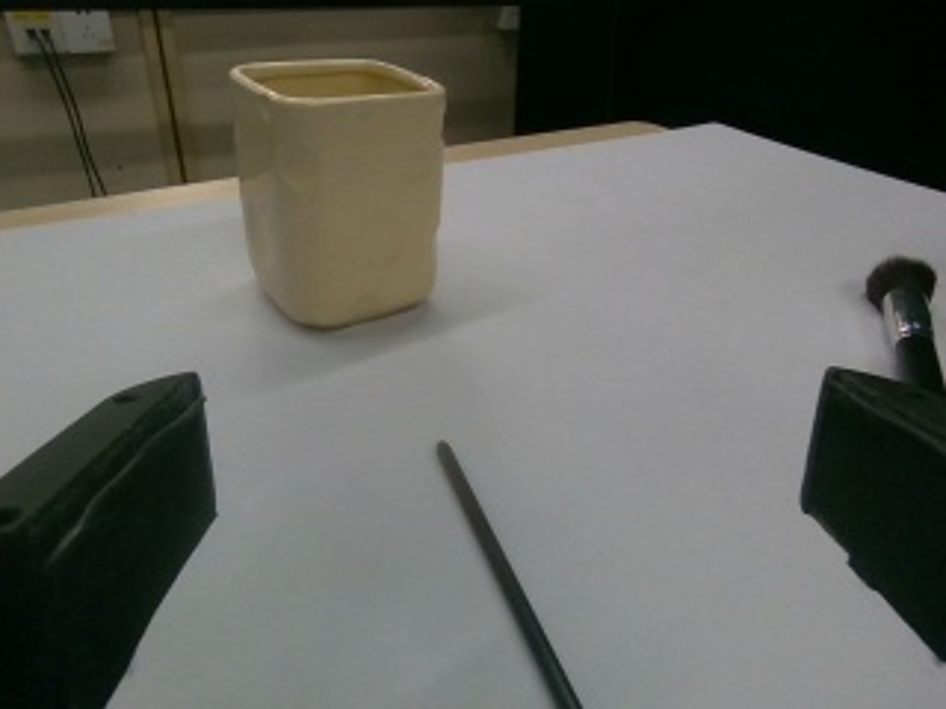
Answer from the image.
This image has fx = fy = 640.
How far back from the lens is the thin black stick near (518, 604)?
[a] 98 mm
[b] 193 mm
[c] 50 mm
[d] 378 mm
b
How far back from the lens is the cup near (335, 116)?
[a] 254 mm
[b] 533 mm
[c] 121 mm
a
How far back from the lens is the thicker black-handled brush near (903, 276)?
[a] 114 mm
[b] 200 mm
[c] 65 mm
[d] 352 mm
d
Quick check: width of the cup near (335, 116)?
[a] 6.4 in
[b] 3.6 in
b
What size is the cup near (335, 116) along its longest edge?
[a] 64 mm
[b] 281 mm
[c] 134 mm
c
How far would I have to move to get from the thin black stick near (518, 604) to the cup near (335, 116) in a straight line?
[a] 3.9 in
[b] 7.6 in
b
